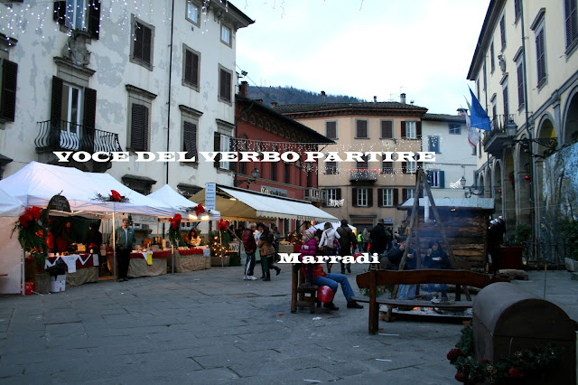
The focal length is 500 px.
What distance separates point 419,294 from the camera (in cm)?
823

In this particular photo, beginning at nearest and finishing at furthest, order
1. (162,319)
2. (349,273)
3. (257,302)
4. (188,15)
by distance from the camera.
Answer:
(162,319), (257,302), (349,273), (188,15)

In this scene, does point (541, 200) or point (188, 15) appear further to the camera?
point (188, 15)

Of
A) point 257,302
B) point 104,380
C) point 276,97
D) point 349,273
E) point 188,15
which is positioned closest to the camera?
point 104,380

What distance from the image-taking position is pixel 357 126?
45438mm

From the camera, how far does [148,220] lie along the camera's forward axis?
59.5 feet

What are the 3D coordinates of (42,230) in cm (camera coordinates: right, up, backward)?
(-506, -77, -1034)

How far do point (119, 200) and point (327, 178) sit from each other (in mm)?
33757

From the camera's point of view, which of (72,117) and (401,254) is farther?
(72,117)

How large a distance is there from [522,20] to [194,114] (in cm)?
1391

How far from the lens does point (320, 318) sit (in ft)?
23.9

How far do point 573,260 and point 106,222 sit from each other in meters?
13.8

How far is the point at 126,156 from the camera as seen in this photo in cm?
1855

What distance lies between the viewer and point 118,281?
42.1ft

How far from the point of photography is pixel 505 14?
23.2 metres

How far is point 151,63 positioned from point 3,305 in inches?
528

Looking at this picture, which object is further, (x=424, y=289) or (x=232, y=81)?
(x=232, y=81)

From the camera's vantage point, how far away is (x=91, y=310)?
8.03 metres

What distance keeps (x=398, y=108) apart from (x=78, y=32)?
33.2 metres

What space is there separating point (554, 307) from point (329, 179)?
42.4 m

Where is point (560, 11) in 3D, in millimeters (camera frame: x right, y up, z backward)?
(8200, 5471, -15188)

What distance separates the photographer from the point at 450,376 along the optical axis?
4324 mm

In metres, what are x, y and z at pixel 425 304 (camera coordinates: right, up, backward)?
(1.66, -1.35, -6.10)
